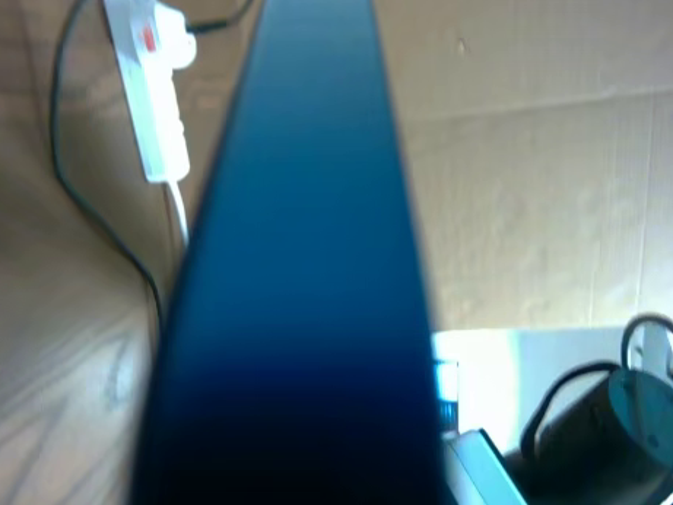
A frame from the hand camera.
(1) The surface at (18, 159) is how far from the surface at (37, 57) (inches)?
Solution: I'd say 3.1 inches.
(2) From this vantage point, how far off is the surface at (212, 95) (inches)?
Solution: Somewhere near 25.6 inches.
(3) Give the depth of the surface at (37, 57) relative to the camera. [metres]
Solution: 0.314 metres.
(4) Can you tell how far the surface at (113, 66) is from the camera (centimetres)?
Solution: 40.3 centimetres, roughly.
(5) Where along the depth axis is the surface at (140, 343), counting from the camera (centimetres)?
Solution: The camera is 41.5 centimetres from the surface at (140, 343).
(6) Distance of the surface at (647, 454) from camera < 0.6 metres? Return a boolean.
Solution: True
